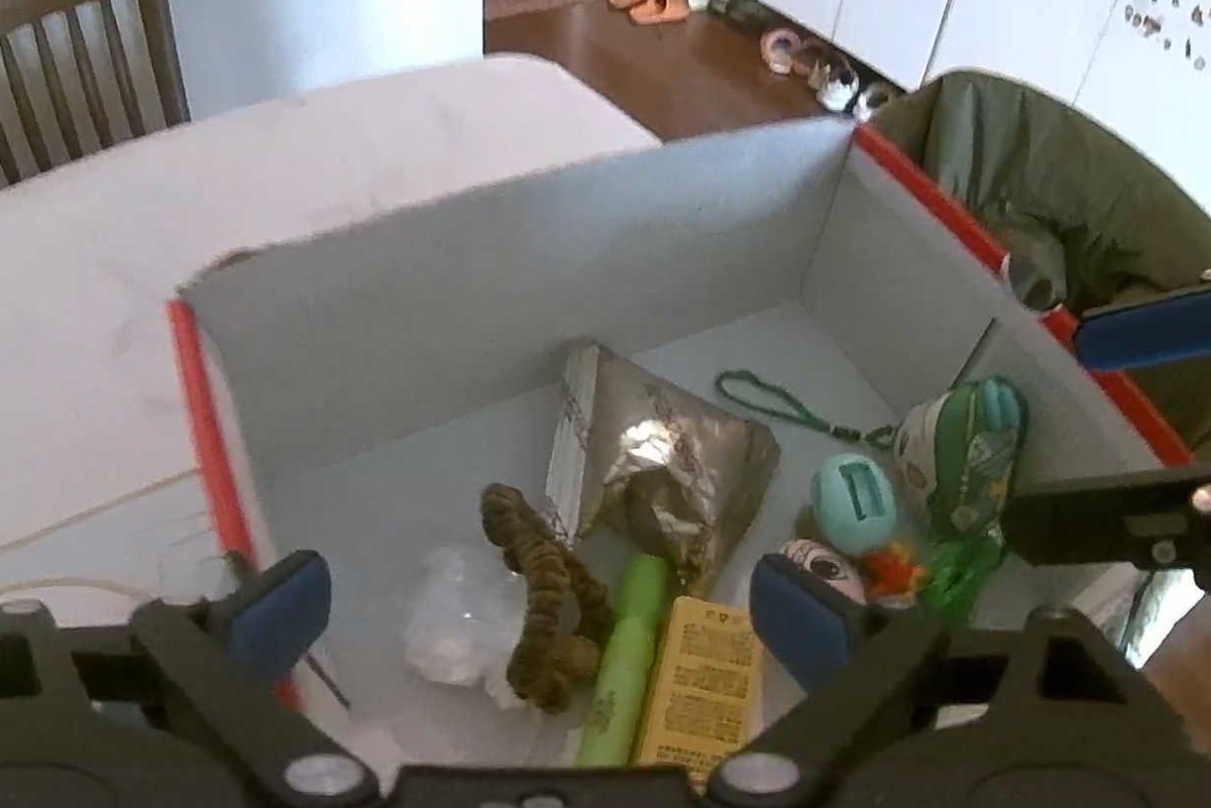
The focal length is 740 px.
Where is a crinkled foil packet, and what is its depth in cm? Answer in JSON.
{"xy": [651, 463], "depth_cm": 24.9}
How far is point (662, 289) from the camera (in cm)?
31.6
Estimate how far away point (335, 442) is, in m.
0.286
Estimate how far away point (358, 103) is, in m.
0.474
